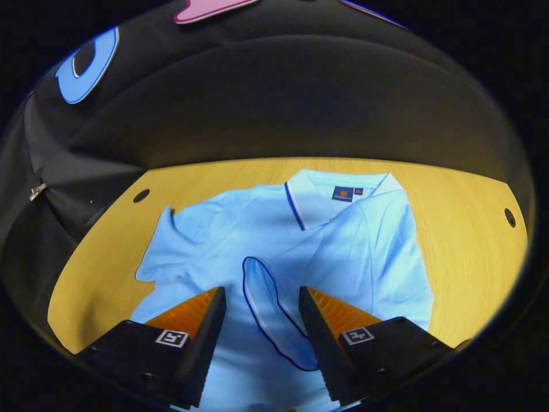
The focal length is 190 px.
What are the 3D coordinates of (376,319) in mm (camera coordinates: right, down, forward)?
(61, 72, 74)

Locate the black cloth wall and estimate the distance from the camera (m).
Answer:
[263,103], 0.223 m

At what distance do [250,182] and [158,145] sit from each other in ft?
0.803

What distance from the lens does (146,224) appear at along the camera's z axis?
0.827ft

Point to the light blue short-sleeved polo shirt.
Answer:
[212,240]

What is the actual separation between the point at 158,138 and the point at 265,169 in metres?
0.241

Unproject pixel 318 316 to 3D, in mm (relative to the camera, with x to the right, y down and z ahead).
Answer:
(28, 74, 89)

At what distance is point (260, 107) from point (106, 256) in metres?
0.378

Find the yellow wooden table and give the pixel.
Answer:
(452, 229)

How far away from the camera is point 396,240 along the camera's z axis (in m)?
0.152

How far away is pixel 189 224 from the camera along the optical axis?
235 mm

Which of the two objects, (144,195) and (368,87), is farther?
(144,195)

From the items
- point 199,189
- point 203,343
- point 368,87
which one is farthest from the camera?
point 199,189

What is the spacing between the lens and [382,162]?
27.2 centimetres

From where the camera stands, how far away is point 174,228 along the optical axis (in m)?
0.231

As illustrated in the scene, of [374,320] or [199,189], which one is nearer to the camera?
[374,320]

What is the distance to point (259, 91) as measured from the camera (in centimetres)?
20.3

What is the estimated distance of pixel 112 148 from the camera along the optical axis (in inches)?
12.26

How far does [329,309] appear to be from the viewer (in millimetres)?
96

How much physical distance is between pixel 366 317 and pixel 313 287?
0.220ft
